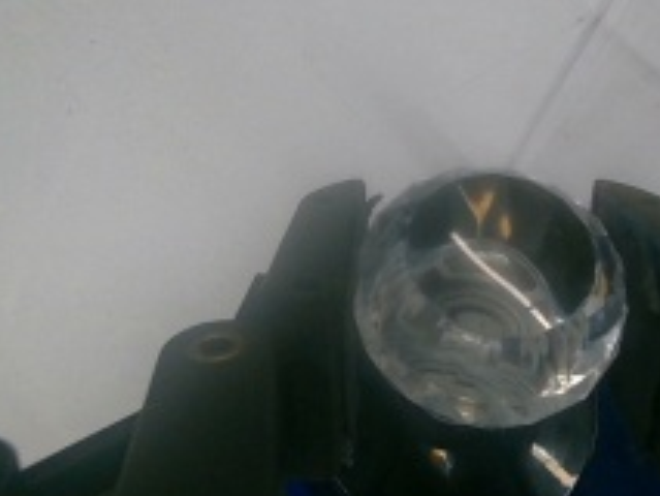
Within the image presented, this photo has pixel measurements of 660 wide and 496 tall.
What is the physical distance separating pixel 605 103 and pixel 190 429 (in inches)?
6.74

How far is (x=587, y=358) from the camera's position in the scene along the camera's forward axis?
0.262 feet

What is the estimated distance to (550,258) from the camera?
8.4cm

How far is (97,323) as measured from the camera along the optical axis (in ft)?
0.557

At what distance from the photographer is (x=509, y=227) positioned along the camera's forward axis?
3.41 inches

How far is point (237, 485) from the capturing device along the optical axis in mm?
57

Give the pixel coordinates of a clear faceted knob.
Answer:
(488, 299)

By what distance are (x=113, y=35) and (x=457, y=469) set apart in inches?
7.01

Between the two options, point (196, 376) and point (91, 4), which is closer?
point (196, 376)

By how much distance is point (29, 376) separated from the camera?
0.165 metres

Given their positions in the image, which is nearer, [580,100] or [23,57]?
[580,100]

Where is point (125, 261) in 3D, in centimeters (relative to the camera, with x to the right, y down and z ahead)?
(-5.1, 0.3, 17.8)

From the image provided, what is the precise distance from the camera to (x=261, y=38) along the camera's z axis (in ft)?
0.699

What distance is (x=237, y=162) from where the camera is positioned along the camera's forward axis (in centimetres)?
19.1

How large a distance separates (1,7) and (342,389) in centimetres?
20.1

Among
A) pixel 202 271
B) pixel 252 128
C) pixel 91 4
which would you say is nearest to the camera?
pixel 202 271

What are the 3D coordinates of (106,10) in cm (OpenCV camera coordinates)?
(-7.0, -7.6, 22.3)

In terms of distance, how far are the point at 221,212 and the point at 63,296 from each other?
0.140ft
